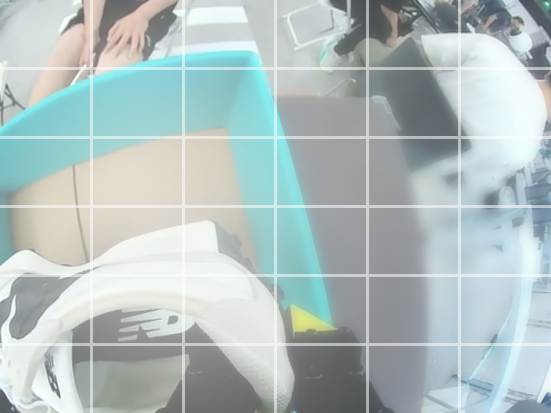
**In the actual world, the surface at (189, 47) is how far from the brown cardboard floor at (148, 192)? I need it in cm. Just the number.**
132.0

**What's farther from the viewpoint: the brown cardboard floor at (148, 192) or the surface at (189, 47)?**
surface at (189, 47)

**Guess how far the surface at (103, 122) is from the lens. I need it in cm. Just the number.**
17.1

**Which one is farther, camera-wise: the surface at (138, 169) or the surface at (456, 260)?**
surface at (456, 260)

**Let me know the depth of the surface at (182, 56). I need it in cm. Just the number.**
14.2

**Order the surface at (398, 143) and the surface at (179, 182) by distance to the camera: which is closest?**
surface at (179, 182)

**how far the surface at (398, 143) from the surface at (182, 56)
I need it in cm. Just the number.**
40.0

